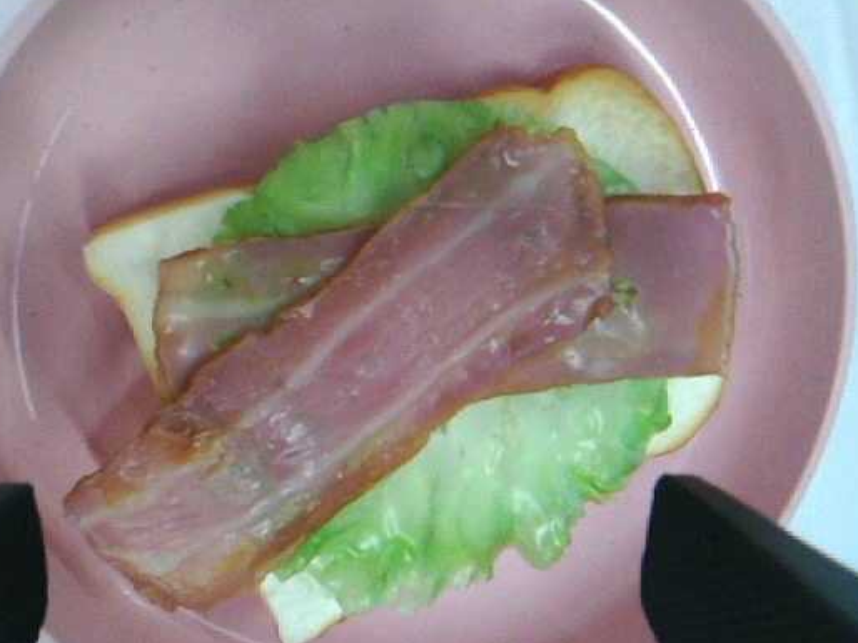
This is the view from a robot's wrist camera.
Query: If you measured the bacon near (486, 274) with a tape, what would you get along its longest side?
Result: around 0.132 metres
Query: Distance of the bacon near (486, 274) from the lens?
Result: around 0.174 metres
